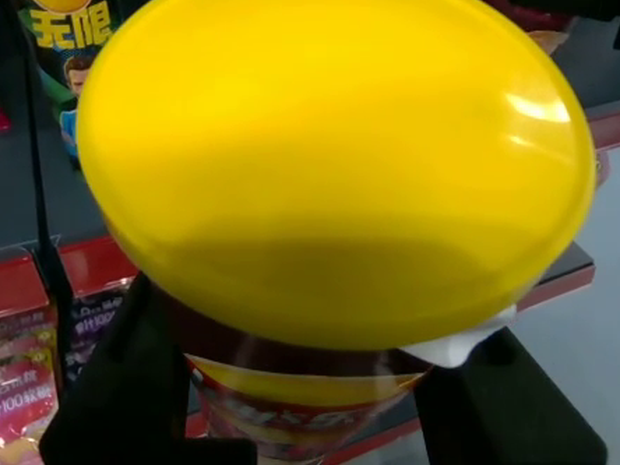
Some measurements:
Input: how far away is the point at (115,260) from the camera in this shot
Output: 31.9 centimeters
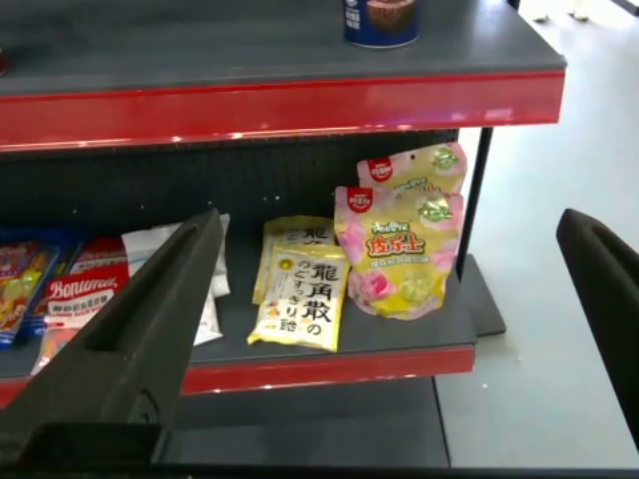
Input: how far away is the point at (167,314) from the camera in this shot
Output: 9.3 centimeters
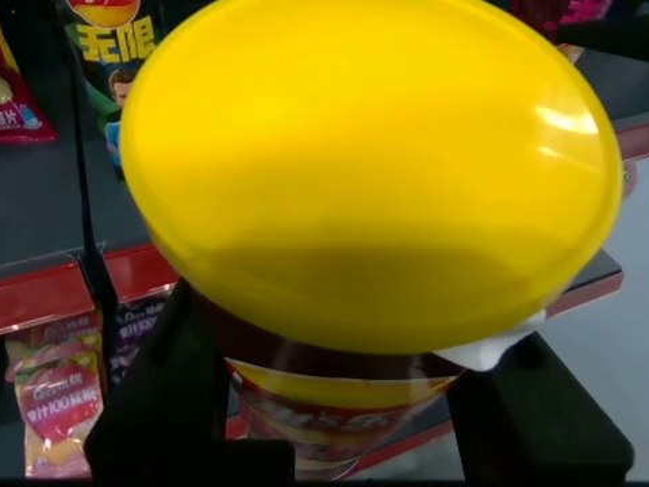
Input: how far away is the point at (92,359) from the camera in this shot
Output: 64.2 centimeters
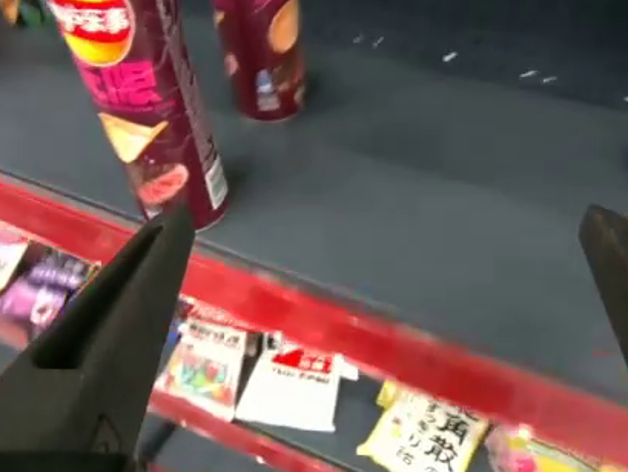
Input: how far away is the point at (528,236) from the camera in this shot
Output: 35.2 centimeters
